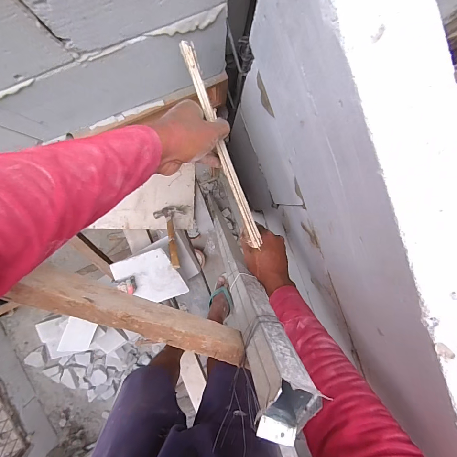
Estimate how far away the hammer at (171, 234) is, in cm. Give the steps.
Edge pixels: (158, 210), (179, 268)
Actual size across the view: about 24.7 cm
Apparent size = sqrt((179 - 158)^2 + (268 - 210)^2) = 62 px
Focal length: about 270 px
Depth = focal length * actual size / apparent size = 270 * 24.7 / 62 = 107.6 cm
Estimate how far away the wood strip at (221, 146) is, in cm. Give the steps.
Edge pixels: (183, 40), (257, 248)
Actual size across the view: about 32.2 cm
Apparent size = sqrt((257 - 183)^2 + (248 - 40)^2) = 221 px
Depth = focal length * actual size / apparent size = 270 * 32.2 / 221 = 39.3 cm
